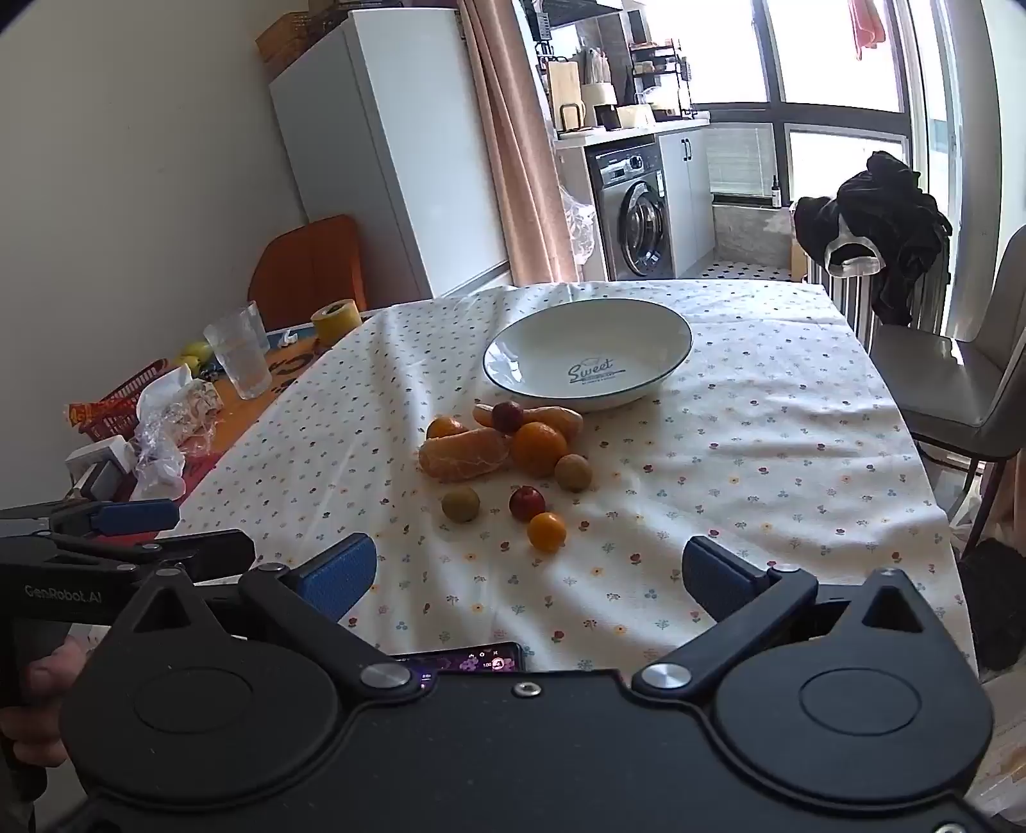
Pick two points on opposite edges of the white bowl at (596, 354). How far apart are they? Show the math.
Actual size ≈ 19.9 cm
Edges: (485, 371), (692, 340)
Size in pixels = √((692 - 485)² + (371 - 340)²) = 209 px
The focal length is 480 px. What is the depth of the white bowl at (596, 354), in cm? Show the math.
Depth = focal length · actual size / size in pixels = 480 · 19.9 / 209 = 45.7 cm
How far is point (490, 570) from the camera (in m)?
0.309
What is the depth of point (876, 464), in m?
0.292
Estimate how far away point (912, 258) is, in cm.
84.3
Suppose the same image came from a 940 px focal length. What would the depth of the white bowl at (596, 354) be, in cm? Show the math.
Depth = focal length · actual size / size in pixels = 940 · 19.9 / 209 = 89.5 cm
